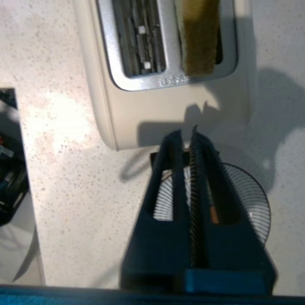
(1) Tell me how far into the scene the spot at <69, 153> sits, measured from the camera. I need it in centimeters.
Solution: approx. 36.0 centimeters
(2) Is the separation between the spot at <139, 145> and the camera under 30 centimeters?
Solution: yes
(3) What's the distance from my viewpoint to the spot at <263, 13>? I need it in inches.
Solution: approx. 13.9 inches
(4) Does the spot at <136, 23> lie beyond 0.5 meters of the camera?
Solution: no
